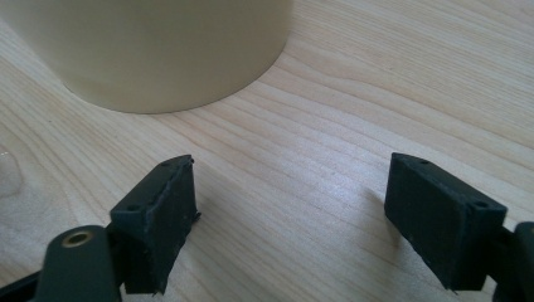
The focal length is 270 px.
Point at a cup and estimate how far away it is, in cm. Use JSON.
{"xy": [154, 55], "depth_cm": 10.0}
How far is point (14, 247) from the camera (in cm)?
10.0
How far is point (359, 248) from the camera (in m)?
0.099
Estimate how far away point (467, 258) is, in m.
0.062
